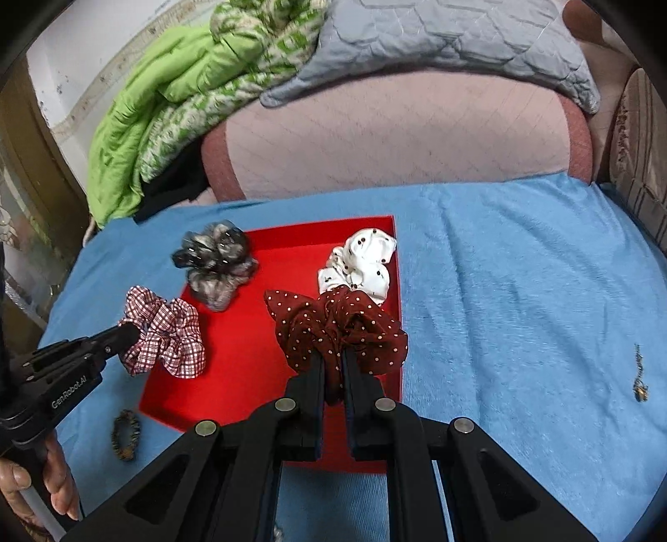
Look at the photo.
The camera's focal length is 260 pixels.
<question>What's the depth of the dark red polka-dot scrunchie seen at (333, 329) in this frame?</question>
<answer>12.2 centimetres.</answer>
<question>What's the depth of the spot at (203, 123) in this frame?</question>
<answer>36.3 centimetres.</answer>
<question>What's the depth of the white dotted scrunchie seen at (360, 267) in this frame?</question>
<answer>19.5 centimetres.</answer>
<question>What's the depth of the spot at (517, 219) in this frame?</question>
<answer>25.8 centimetres.</answer>
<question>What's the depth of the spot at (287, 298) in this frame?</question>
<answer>13.4 centimetres.</answer>
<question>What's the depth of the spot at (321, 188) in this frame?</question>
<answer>41.4 centimetres.</answer>
